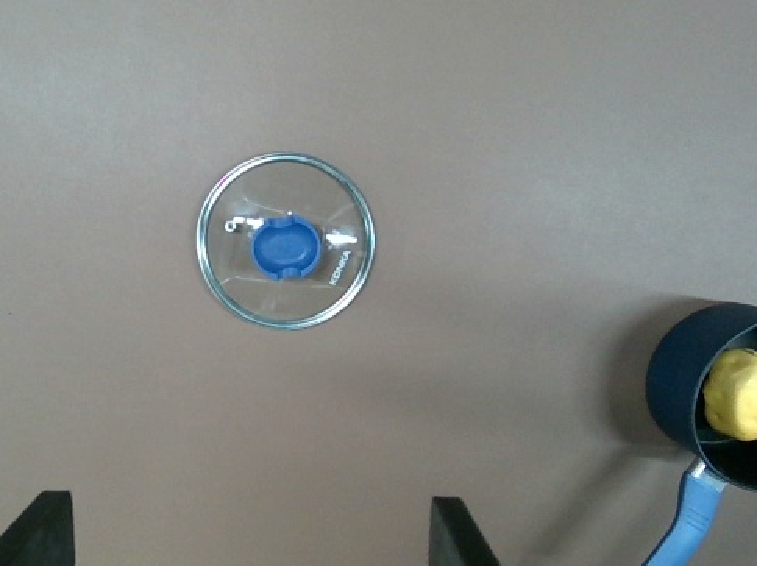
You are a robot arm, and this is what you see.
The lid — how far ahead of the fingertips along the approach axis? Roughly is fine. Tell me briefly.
Looks like 38cm.
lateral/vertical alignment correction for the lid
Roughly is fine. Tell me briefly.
1cm to the right and 8cm up, then it's aligned.
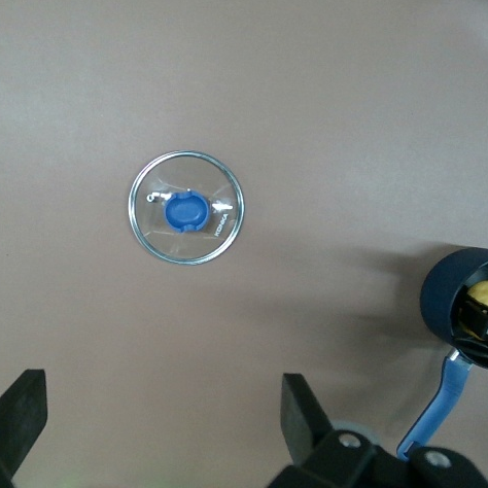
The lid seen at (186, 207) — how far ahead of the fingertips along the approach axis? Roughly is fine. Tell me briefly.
Looks like 39cm.
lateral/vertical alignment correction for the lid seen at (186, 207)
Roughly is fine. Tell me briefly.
1cm to the right and 8cm up, then it's aligned.
